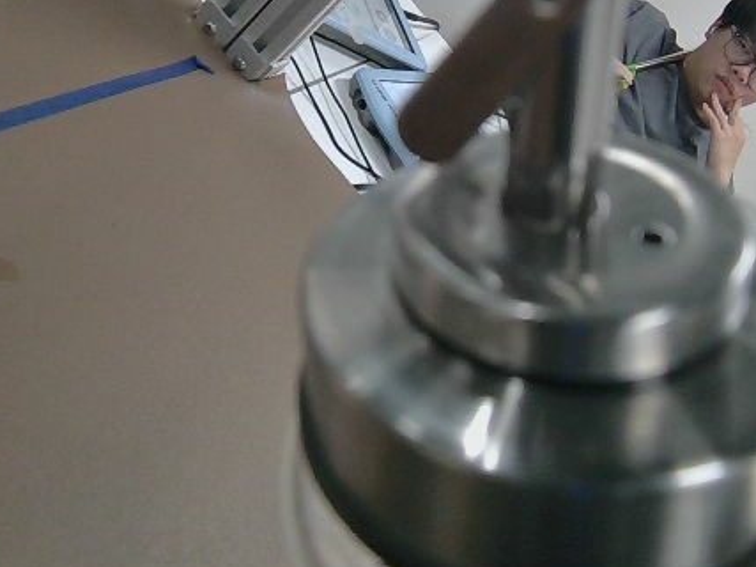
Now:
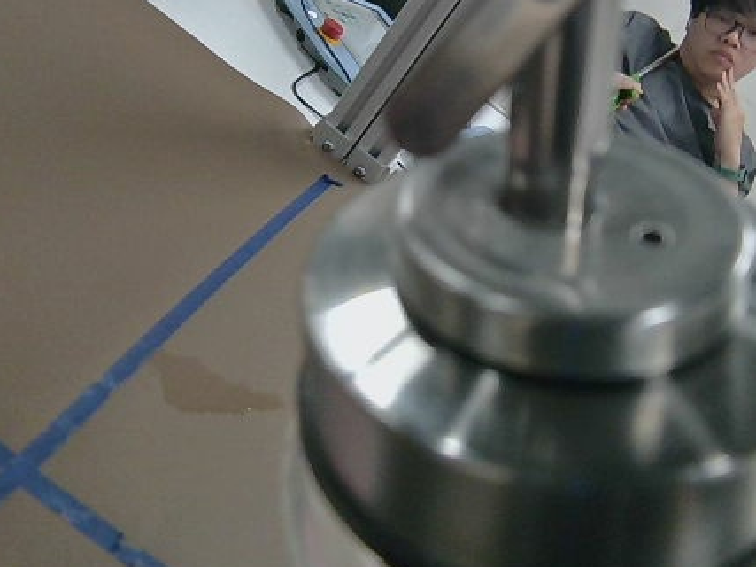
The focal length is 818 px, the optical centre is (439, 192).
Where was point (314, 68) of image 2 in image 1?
out of view
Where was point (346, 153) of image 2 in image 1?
[229, 40]
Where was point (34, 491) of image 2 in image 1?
out of view
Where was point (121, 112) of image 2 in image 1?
out of view
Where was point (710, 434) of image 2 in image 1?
moved
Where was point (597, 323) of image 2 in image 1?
moved
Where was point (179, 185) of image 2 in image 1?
out of view
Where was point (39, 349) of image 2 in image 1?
out of view
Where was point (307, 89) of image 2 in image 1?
out of view
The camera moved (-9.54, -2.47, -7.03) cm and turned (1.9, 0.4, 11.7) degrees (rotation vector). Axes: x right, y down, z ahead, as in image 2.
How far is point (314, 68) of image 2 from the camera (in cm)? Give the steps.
Same point in image 1: out of view, so can't triangulate
Depth by eye ≈ 103.8 cm
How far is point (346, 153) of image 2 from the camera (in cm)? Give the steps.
Same point in image 1: (229, 40)
Lens distortion: small
Corrected for the turn = (229, 40) rotated by (-1.9, -0.4, -11.7) degrees = (200, 114)
Disparity in x = 200 - 346 = -146 px
Pixels from centre = 200 - 439 = -239 px
Depth = (focal length × move right - pixels from centre × move ahead) / disparity = (818 × (-9.54) - (-239) × (-7.03)) / (-146) = (-7803.72 - 1680.17) / (-146) = -9483.89 / (-146) = 65.0 cm
